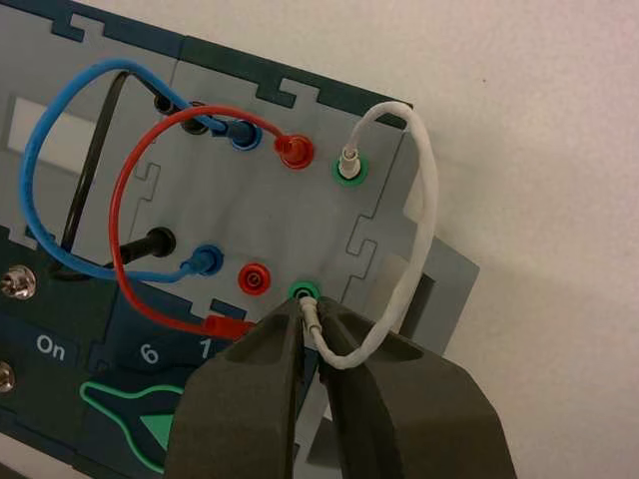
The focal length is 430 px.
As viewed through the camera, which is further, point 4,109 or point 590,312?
point 590,312

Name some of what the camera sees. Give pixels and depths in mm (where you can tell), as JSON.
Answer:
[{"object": "empty red socket", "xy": [253, 278], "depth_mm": 181}, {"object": "white wire", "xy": [429, 205]}]

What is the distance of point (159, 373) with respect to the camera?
186 millimetres

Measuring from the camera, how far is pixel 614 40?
0.765 feet

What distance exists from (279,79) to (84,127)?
0.091 metres

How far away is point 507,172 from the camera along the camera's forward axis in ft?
0.811

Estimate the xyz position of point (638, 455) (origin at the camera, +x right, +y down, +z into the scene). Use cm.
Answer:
(18.5, 12.6, 26.1)

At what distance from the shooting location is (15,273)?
0.189 meters

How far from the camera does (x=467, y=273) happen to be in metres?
0.172

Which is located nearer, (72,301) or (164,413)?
(164,413)

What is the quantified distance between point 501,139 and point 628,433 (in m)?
0.187

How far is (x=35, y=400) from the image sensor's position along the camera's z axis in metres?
0.203

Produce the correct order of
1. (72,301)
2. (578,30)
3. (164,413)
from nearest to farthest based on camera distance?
1. (164,413)
2. (72,301)
3. (578,30)

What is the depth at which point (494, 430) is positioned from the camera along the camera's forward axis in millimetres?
73

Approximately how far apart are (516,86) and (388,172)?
12.1cm

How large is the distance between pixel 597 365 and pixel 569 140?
0.428ft

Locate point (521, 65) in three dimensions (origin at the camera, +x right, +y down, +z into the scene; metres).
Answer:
(0.109, -0.095, 0.239)

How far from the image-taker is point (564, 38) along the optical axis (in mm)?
235
